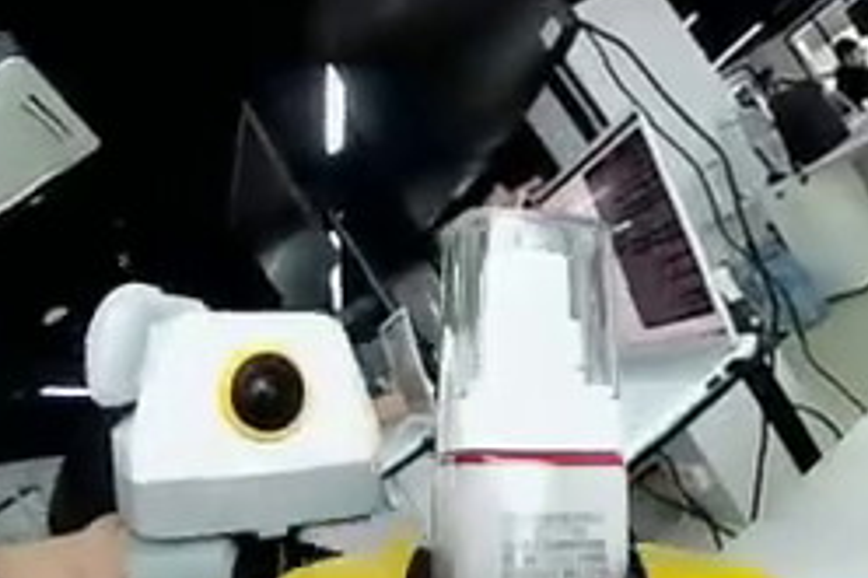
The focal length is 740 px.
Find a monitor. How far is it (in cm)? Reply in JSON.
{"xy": [666, 303], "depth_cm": 73.6}
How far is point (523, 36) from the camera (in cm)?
56.6
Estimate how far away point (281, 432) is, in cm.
19.0
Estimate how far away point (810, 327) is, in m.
3.616
